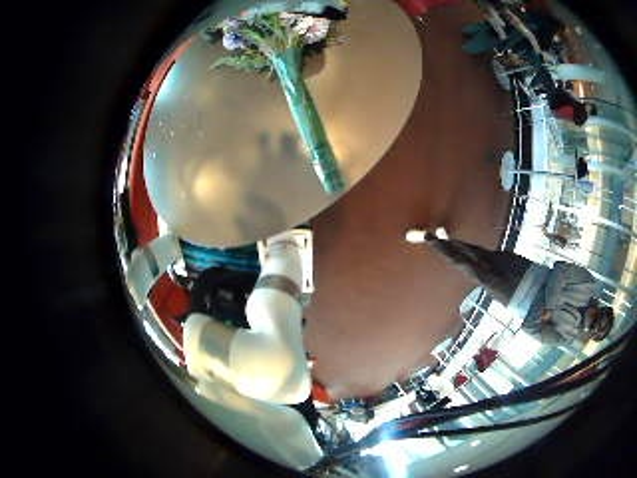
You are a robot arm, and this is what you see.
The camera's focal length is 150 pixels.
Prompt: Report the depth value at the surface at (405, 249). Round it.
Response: Approximately 1.4m

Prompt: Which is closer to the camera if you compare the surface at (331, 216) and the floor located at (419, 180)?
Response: The surface at (331, 216)

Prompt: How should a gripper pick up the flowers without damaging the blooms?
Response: Grip it gently around the green stem or wrapped part, keeping clear of the petals.

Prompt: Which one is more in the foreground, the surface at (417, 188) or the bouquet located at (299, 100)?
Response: The bouquet located at (299, 100)

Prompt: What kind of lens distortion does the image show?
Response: Strong circular fisheye distortion

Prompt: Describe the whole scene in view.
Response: A fisheye view shows a pale round table with a bunch of flowers lying on it, above a reddish-brown floor. A white robot-like arm or body is beside the table, and a person in a grey top stands to the right. The background is a bright indoor space with more furniture and white structures.

